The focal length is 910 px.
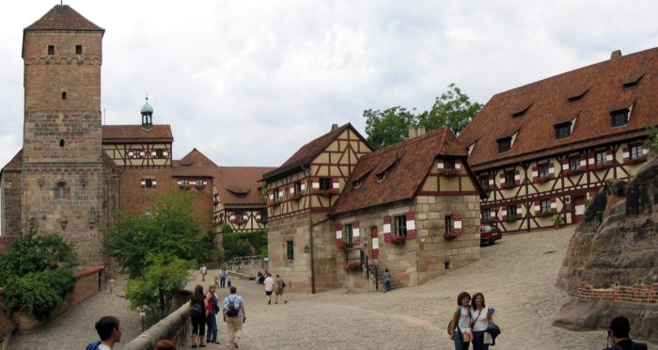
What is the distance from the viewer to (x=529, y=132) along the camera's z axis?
4403 cm

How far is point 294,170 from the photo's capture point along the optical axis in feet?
140

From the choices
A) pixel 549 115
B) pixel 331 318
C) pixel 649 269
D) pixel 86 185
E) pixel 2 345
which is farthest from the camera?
pixel 86 185

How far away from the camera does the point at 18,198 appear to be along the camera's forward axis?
215 feet

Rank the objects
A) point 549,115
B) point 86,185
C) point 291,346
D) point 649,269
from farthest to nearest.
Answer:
point 86,185, point 549,115, point 291,346, point 649,269

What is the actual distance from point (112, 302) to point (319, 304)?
1835 cm

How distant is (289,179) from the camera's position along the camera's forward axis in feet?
144

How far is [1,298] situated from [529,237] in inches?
919

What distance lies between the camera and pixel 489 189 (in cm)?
4550

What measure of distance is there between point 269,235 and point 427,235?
49.3 feet

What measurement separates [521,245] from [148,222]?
18.5m

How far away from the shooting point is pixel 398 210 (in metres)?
34.0

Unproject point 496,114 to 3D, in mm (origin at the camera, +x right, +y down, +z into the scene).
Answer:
(8887, -3211, 48219)

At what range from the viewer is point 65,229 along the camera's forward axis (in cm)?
5516

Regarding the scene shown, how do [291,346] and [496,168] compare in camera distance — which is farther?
[496,168]

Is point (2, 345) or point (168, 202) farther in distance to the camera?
point (168, 202)

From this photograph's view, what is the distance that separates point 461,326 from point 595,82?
3181cm

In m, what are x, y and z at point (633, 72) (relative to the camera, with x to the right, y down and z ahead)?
(13.65, -4.58, 40.88)

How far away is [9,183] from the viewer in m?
64.8

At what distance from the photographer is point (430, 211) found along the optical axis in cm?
3300

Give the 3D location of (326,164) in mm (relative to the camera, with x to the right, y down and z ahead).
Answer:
(-107, -494, 41562)

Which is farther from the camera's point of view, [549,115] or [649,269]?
[549,115]

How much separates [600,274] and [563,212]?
24721 millimetres
